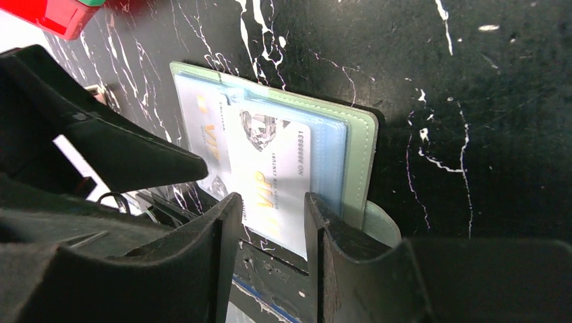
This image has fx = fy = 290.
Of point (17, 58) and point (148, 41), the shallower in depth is point (17, 58).
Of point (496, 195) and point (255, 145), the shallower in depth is point (496, 195).
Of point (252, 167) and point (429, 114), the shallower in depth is point (429, 114).
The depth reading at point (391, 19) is 94mm.
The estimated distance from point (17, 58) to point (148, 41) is 92mm.
